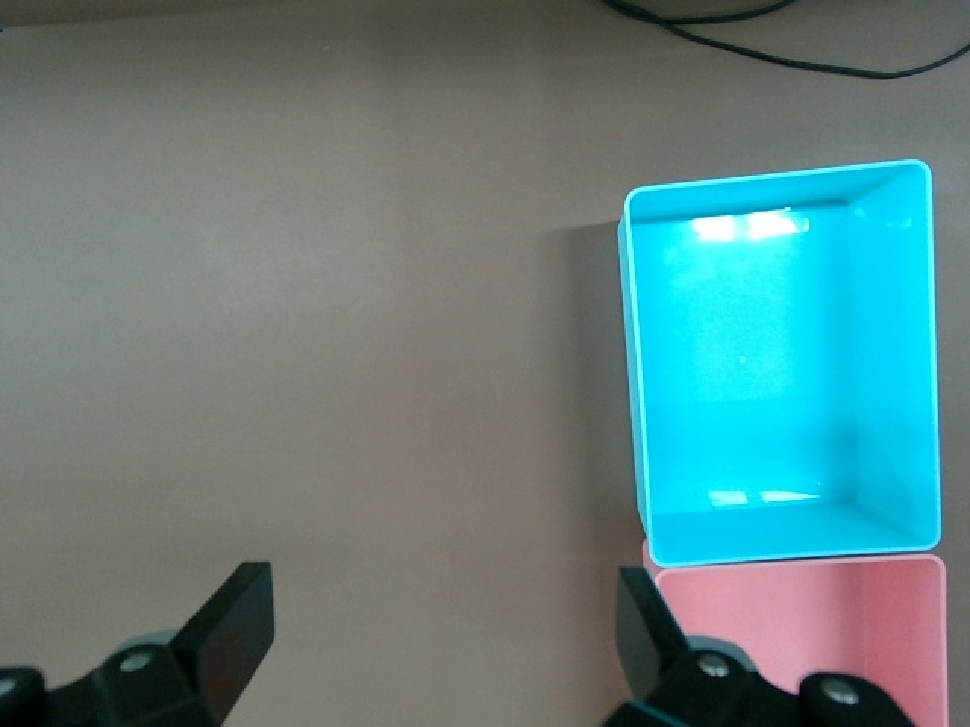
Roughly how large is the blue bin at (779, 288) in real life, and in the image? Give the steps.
True size ≈ 32.1 cm
Edges: (772, 175), (796, 555)
Size in pixels = √((796 - 772)² + (555 - 175)²) = 381 px
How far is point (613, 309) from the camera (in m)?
0.569
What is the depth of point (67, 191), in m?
0.588
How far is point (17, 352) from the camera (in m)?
0.608
